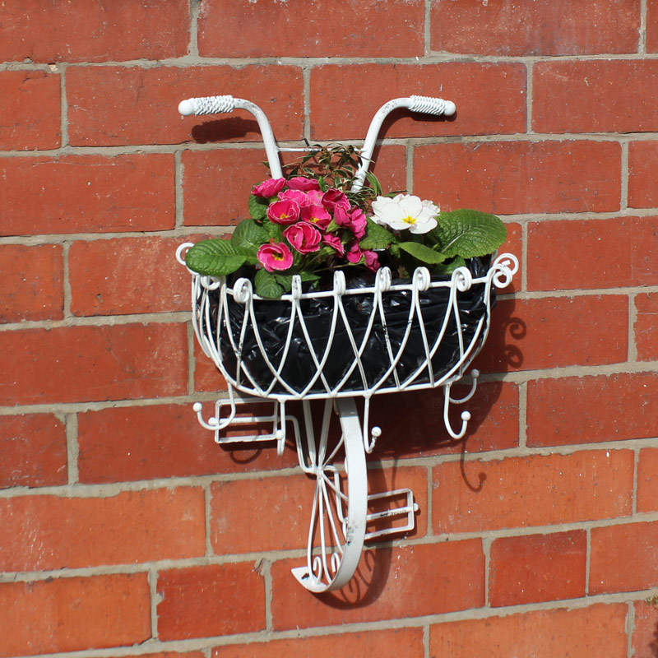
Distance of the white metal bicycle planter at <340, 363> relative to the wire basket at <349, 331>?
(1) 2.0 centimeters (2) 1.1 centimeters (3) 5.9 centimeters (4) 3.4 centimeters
4

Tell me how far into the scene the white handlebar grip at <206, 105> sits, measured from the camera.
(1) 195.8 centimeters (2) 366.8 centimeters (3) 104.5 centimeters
3

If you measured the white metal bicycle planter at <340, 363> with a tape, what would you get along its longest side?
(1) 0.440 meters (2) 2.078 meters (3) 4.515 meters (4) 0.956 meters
1

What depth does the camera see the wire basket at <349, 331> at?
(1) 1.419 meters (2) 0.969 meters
2

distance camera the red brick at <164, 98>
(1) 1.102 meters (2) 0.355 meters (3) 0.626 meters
1

